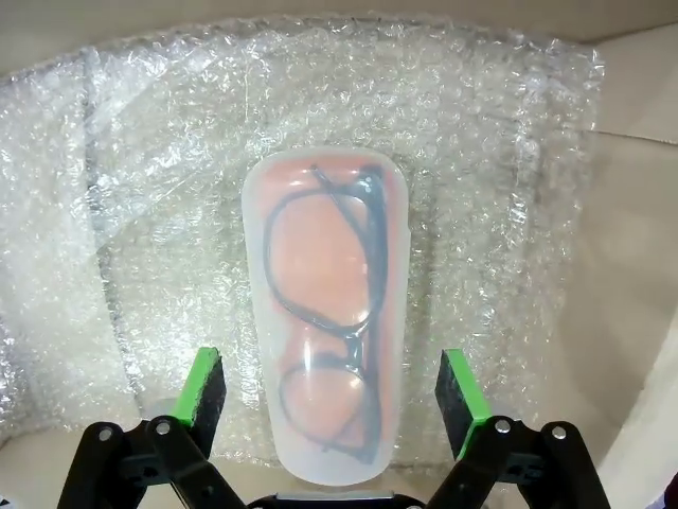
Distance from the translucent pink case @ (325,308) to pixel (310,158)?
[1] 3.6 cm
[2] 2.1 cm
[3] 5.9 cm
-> [3]
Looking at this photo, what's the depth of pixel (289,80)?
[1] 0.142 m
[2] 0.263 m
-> [1]
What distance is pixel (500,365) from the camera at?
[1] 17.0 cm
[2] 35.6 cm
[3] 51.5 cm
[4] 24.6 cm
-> [1]
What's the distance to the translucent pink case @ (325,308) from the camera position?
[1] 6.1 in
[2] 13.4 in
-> [1]
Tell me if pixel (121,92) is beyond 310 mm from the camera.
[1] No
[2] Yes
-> [1]
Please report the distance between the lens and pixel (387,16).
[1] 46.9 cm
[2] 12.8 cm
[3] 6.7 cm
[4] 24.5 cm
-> [2]
